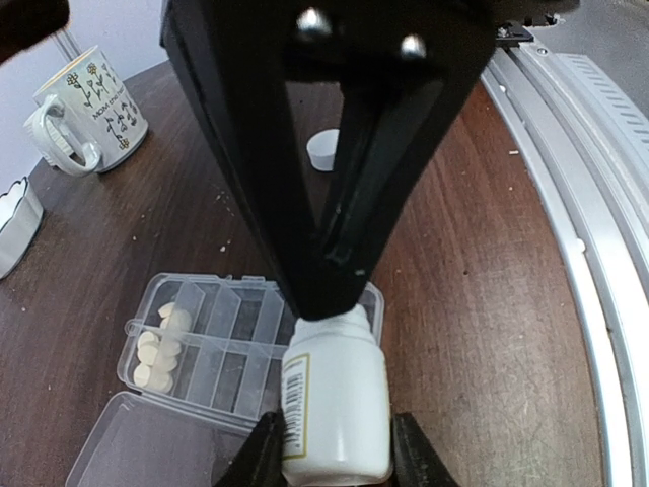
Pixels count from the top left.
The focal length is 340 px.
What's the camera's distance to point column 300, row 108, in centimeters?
It's about 27.2 centimeters away.
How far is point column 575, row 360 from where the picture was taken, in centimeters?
It's 11.5 centimeters away.
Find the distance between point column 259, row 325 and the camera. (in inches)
I'd estimate 6.3 inches.
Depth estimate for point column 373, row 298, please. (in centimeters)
The camera is 15.1 centimeters from point column 373, row 298.
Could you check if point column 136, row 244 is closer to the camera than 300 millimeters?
yep
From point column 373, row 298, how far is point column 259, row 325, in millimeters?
~57 millimeters
